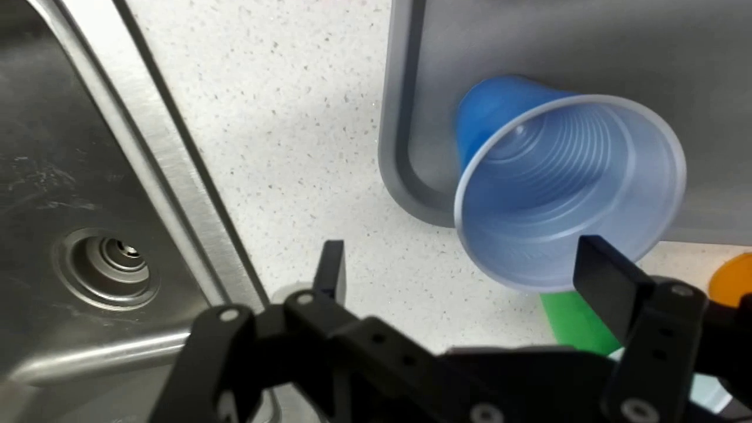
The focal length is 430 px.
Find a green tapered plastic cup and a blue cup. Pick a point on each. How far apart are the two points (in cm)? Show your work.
Green tapered plastic cup: at (580, 331), depth ≈ 26.6 cm
Blue cup: at (573, 162), depth ≈ 24.4 cm
Offset across the image ≈ 10.3 cm
Depth offset = 26.6 − 24.4 = 2.2 cm
Total distance = √(offset across the image² + depth offset²) = √(10.3² + 2.2²) = 10.5 cm
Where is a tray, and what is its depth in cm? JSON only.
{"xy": [656, 51], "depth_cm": 26.3}
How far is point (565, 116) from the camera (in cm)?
26.0
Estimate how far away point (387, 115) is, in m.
0.265
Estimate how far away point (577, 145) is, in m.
0.244
